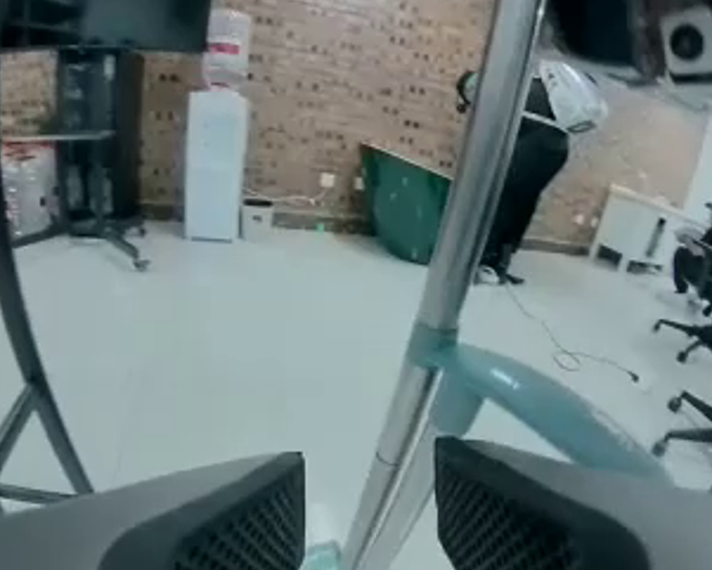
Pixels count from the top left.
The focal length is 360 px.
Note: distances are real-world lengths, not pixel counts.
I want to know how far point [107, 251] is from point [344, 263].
1.30 m

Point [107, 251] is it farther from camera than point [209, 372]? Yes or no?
Yes

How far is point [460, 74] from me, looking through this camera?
2.32 m

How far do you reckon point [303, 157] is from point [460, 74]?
1.31 m

